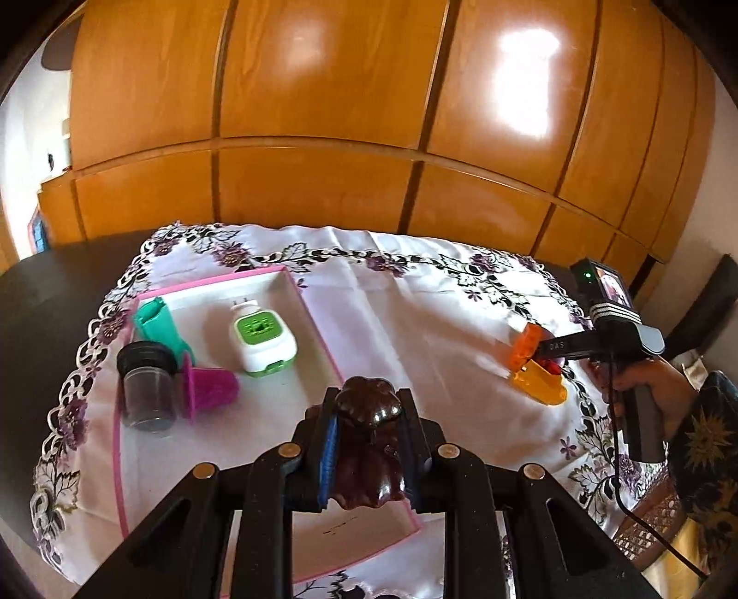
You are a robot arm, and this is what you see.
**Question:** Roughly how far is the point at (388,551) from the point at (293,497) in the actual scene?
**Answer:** approx. 14.7cm

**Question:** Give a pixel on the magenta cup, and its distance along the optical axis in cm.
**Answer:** (210,392), 18.9cm

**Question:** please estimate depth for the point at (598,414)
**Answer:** approx. 27.0cm

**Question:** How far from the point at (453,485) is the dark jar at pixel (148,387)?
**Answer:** approx. 21.3cm

